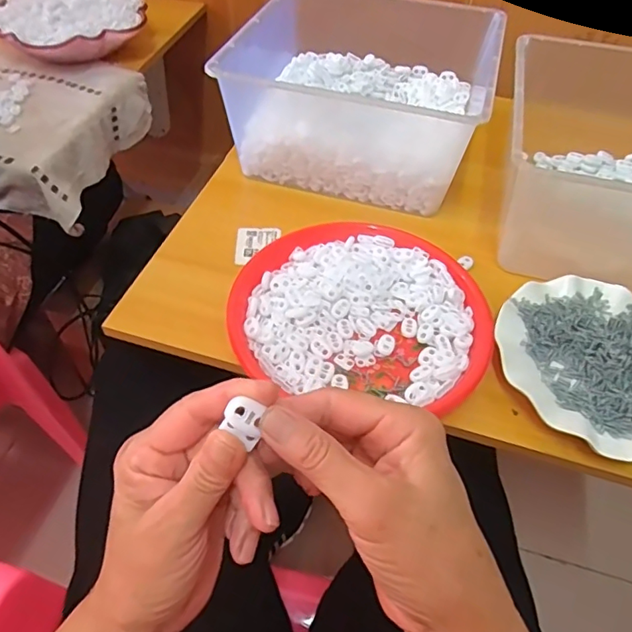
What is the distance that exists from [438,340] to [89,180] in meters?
0.544

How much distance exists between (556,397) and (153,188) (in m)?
1.031

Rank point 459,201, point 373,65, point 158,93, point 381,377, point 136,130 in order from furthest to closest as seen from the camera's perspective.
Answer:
point 158,93, point 136,130, point 373,65, point 459,201, point 381,377

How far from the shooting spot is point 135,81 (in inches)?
30.52

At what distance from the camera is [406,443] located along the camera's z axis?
9.21 inches

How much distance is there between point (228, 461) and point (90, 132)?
2.113 ft

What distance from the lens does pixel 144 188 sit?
1.204 metres

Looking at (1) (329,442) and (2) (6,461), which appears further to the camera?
(2) (6,461)

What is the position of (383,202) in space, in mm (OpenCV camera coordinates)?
(79, -133, 609)

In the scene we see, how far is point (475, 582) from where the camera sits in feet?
0.689

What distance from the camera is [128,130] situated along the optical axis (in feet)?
2.621

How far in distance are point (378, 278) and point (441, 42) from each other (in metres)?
0.368

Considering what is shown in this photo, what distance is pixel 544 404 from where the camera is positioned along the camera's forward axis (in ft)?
1.453

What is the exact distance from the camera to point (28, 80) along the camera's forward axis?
757 millimetres

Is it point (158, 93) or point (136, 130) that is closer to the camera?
point (136, 130)

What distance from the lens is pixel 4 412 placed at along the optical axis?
926 mm

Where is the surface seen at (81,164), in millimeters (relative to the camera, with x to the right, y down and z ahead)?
(-326, -211, 711)

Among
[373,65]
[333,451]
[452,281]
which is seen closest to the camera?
[333,451]

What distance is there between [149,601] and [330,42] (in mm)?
705

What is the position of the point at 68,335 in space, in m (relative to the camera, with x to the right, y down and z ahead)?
(-0.432, 0.034, 0.907)

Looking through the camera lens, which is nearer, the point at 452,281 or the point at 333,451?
the point at 333,451

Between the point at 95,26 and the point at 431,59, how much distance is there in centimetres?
49.3

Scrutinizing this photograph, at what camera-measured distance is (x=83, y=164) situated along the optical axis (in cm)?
71.4
